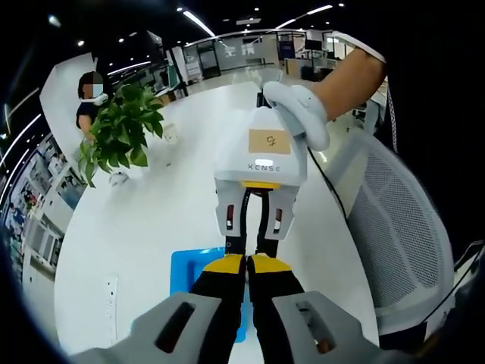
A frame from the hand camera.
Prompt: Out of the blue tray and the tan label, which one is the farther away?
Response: The blue tray

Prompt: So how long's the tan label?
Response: 25 millimetres

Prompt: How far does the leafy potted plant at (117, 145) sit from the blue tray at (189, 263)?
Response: 414 millimetres

